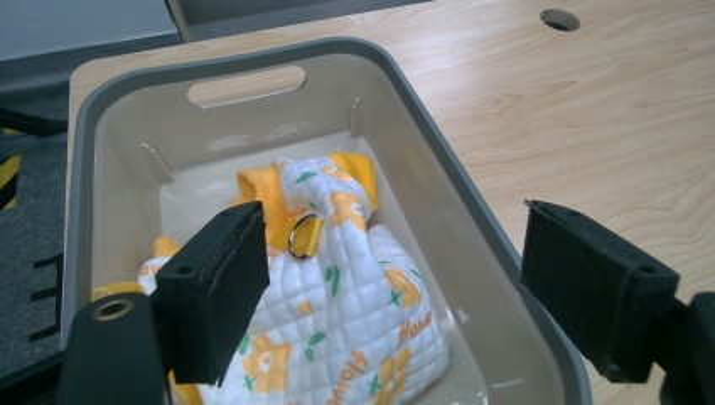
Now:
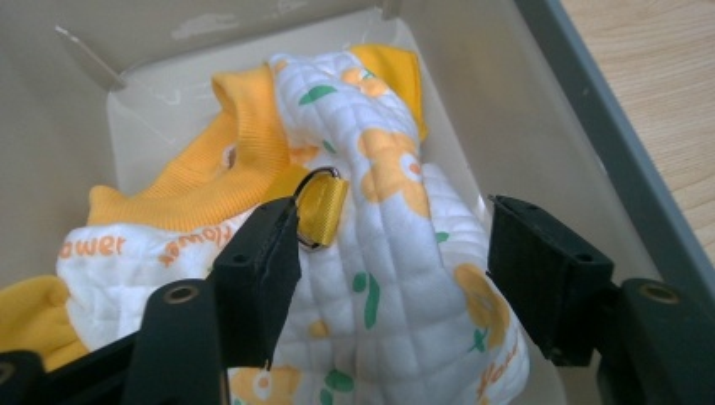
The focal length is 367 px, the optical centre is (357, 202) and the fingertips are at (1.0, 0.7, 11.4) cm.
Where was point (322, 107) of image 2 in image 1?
[309, 183]
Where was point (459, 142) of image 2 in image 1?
[403, 213]
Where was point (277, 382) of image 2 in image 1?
[276, 357]
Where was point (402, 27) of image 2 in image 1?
[363, 142]
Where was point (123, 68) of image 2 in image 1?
[174, 169]
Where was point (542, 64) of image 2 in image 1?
[435, 160]
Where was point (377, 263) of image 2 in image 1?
[338, 257]
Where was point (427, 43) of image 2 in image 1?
[379, 151]
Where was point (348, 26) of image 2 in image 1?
[327, 142]
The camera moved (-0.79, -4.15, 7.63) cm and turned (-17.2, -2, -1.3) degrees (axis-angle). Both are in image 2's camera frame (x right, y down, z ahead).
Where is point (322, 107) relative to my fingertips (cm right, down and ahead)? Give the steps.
Match in image 1: (309, 183)
Lens distortion: small
Corrected for the turn = (309, 183) rotated by (17.2, 2, 1.3) degrees = (321, 67)
Disparity in y = 67 − 107 = -40 px
Pixels from centre = 67 − 202 = -135 px
Depth = (focal length × move down − pixels from centre × move ahead) ÷ disparity = (367 × (-4.15) − (-135) × 7.63) ÷ (-40) = (-1523.05 − (-1030.05)) ÷ (-40) = -493 ÷ (-40) = 12.3 cm
Right of the camera = (x − centre x) × depth ÷ focal length = (322 − 357) × 12.3 ÷ 367 = -1.2 cm
Down from the camera = (y − centre y) × depth ÷ focal length = (107 − 202) × 12.3 ÷ 367 = -3.2 cm
From the fingertips = (right, down, depth) − fingertips = (-1.2, -3.2, 12.3) − (1.0, 0.7, 11.4) = (-2.2, -3.9, 0.9) cm
Between the fingers? no
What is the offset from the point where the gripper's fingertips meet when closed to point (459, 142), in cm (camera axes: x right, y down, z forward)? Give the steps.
Match in image 1: (403, 213)
Lens distortion: small
Corrected for the turn = (403, 213) rotated by (17.2, 2, 1.3) degrees = (419, 101)
Disparity in y = 101 − 142 = -41 px
Pixels from centre = 101 − 202 = -101 px
Depth = (focal length × move down − pixels from centre × move ahead) ÷ disparity = (367 × (-4.15) − (-101) × 7.63) ÷ (-41) = (-1523.05 − (-770.63)) ÷ (-41) = -752.42 ÷ (-41) = 18.4 cm
Right of the camera = (x − centre x) × depth ÷ focal length = (459 − 357) × 18.4 ÷ 367 = 5.1 cm
Down from the camera = (y − centre y) × depth ÷ focal length = (142 − 202) × 18.4 ÷ 367 = -3.0 cm
From the fingertips = (right, down, depth) − fingertips = (5.1, -3.0, 18.4) − (1.0, 0.7, 11.4) = (4.1, -3.7, 7.0) cm
Between the fingers? no
